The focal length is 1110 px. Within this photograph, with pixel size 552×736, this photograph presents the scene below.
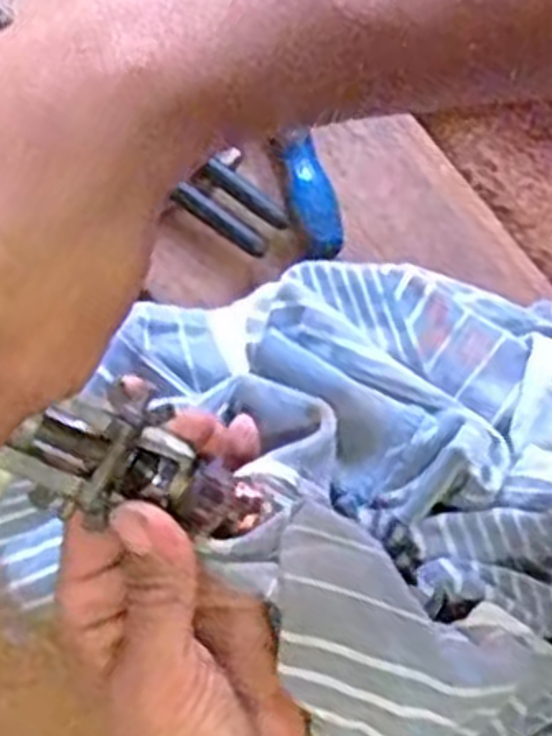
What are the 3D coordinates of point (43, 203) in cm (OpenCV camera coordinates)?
(-5.3, -3.8, 25.0)

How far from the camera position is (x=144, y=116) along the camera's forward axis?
24.8 centimetres

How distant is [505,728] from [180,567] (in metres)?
0.14

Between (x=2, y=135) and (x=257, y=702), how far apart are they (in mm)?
241

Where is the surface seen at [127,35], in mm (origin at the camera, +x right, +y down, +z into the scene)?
(-33, -75, 246)

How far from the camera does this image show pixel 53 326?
0.892 ft

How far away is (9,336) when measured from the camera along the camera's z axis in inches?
10.57

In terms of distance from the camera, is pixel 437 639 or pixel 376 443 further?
pixel 376 443

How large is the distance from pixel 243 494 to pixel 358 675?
2.89 inches

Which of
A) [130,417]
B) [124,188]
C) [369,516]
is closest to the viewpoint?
[124,188]

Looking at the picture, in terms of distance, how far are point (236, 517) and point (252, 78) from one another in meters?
0.19

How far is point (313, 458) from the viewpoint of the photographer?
17.15 inches

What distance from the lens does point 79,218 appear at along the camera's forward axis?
256 mm

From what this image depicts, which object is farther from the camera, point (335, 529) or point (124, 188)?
point (335, 529)

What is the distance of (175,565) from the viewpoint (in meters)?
0.37

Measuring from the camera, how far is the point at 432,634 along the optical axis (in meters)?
0.39

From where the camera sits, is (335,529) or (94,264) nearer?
(94,264)

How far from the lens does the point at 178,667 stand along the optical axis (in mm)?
371

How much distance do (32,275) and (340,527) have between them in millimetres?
177

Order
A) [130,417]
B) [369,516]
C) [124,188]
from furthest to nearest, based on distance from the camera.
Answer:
[369,516], [130,417], [124,188]

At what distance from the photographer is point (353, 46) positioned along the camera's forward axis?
26.2 cm

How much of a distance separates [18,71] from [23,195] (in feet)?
0.09

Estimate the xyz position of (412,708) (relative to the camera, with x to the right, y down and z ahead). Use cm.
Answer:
(4.7, 11.6, 38.7)
